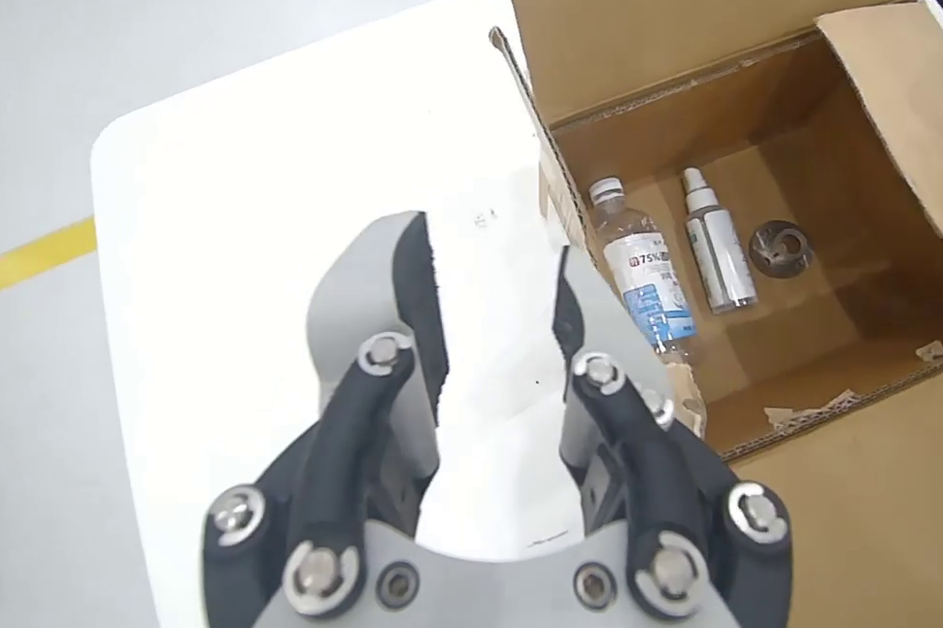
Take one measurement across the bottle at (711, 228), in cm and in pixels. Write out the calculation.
Physical size ~ 13.8 cm
Edge pixels: (694, 168), (735, 308)
Size in pixels = sqrt((735 - 694)**2 + (308 - 168)**2) = 146 px
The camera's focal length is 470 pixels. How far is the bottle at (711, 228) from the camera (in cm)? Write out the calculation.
Depth = focal length * physical size / size in pixels = 470 * 13.8 / 146 = 44.4 cm
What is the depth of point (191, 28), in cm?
129.1
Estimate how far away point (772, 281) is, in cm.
43.4
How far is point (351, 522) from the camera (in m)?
0.07
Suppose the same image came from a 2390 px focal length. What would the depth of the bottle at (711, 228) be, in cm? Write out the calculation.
Depth = focal length * physical size / size in pixels = 2390 * 13.8 / 146 = 225.9 cm
